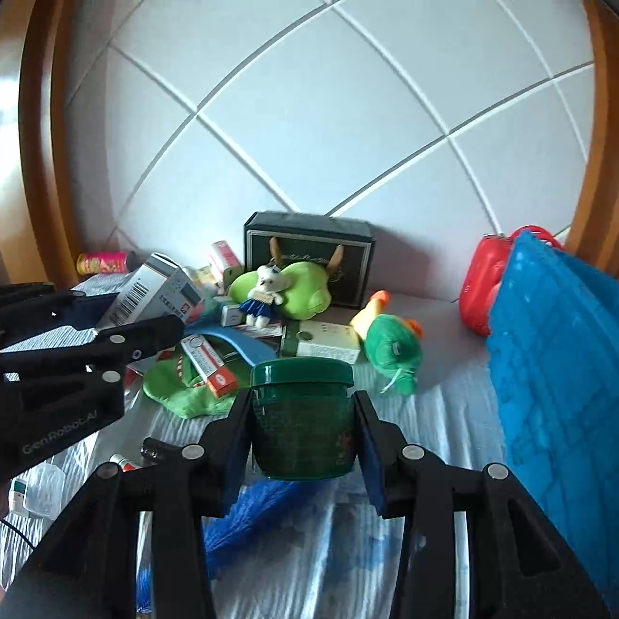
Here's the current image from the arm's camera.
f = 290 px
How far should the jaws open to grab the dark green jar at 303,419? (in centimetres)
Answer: 3.5cm.
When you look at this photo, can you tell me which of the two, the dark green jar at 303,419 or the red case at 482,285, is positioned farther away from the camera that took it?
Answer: The red case.
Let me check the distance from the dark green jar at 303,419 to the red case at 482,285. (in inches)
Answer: 25.2in.
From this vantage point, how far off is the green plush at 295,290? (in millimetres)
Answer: 535mm.
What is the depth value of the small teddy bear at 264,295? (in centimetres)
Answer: 52.7cm.
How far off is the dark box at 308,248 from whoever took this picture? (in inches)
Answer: 23.8in.
